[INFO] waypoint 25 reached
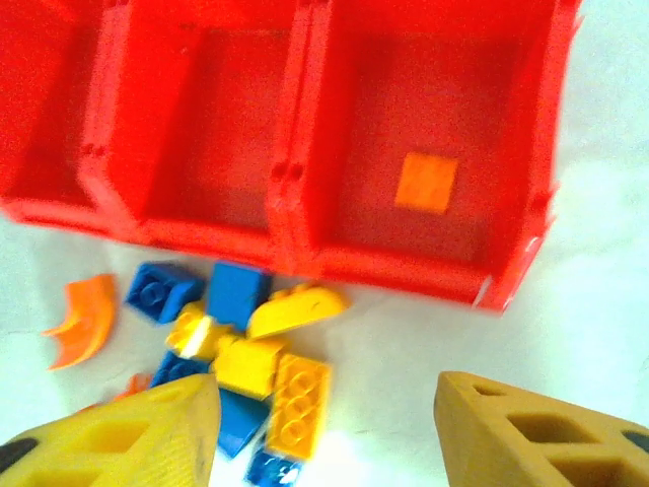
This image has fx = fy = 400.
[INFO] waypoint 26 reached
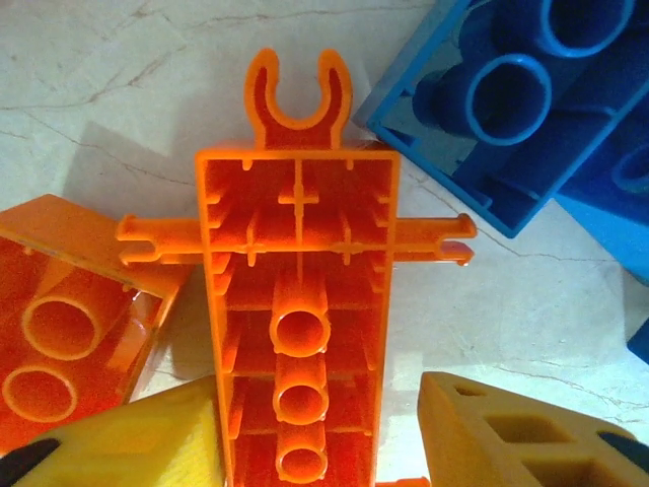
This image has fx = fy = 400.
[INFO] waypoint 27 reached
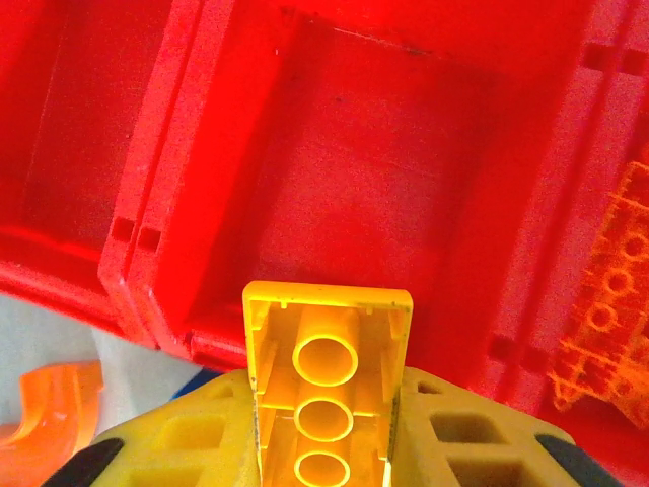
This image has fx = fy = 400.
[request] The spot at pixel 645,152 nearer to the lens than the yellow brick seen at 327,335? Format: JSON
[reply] {"result": false}
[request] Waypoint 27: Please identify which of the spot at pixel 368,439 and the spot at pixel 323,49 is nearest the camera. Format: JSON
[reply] {"result": "spot at pixel 368,439"}
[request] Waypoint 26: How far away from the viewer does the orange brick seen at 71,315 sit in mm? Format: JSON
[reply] {"result_mm": 75}
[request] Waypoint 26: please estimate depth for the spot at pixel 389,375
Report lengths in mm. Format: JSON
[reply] {"result_mm": 104}
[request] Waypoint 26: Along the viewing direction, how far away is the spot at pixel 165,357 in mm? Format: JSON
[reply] {"result_mm": 99}
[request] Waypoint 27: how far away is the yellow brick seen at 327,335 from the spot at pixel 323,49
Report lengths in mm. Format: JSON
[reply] {"result_mm": 162}
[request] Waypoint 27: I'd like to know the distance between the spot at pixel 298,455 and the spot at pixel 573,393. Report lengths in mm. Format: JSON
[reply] {"result_mm": 141}
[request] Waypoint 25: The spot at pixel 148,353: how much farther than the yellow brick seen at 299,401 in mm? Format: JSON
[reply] {"result_mm": 56}
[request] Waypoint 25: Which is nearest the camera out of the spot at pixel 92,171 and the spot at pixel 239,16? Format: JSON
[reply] {"result": "spot at pixel 92,171"}
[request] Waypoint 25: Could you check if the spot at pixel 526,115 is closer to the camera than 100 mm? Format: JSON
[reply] {"result": false}
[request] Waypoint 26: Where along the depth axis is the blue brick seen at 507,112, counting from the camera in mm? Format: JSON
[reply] {"result_mm": 71}
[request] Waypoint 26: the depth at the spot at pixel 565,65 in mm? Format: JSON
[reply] {"result_mm": 70}
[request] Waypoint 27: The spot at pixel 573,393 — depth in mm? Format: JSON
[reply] {"result_mm": 167}
